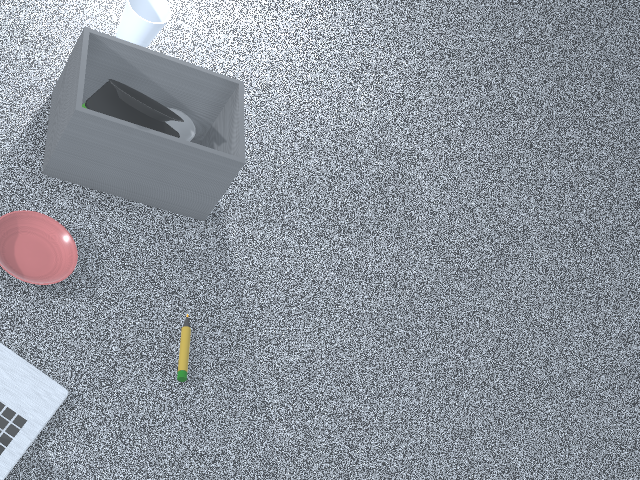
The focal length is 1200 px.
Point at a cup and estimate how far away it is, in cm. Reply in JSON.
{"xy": [143, 21], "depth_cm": 225.2}
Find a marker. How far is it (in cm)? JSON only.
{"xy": [184, 351], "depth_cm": 194.3}
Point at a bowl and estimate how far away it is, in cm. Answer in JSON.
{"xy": [36, 248], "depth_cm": 193.5}
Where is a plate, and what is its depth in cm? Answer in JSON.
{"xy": [145, 99], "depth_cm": 212.1}
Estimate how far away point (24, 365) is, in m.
1.787
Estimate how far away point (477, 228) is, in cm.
253.0
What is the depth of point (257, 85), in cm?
245.5
